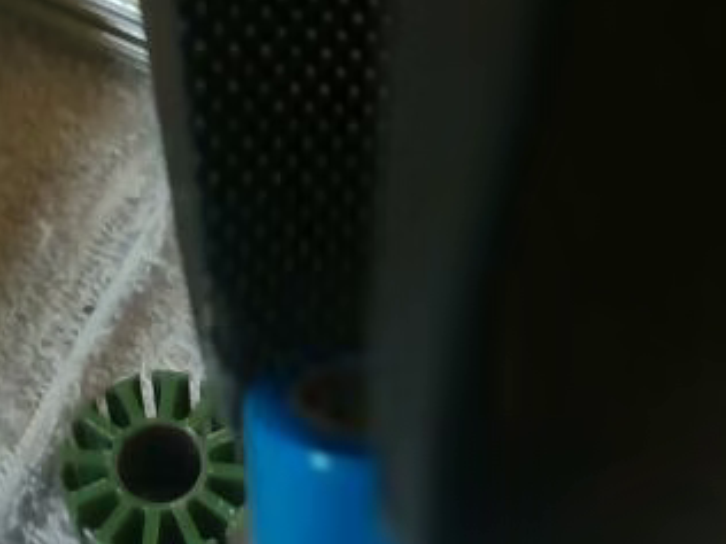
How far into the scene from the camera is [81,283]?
1.033 feet

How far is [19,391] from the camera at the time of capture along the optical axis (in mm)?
302

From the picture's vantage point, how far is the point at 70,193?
1.063ft

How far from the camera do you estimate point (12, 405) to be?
0.301m

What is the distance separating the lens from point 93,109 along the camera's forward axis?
0.334m

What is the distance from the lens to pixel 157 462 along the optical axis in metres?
0.270

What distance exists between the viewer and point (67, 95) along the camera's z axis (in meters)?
0.335

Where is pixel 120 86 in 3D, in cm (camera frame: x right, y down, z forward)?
(-5.8, -4.4, 33.7)

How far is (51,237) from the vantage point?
1.046 feet

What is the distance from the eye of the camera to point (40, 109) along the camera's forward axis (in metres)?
0.333
